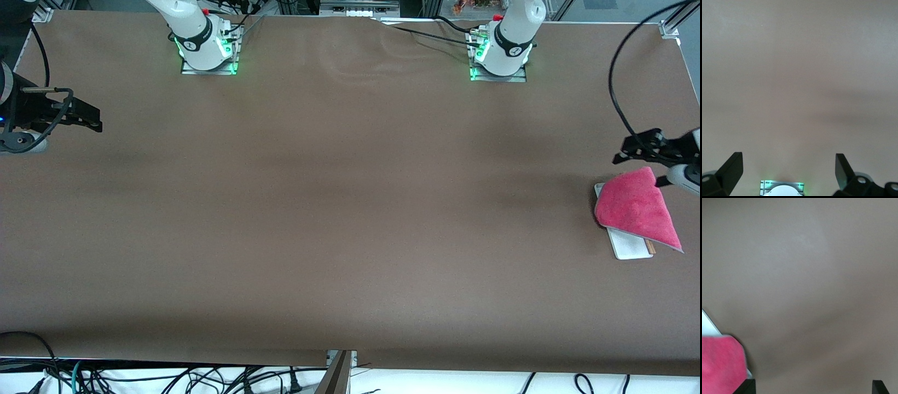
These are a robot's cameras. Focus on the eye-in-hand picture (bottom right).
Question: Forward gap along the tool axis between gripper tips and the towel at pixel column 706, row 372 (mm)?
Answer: 270 mm

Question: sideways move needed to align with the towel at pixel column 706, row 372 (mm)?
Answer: Left by 264 mm

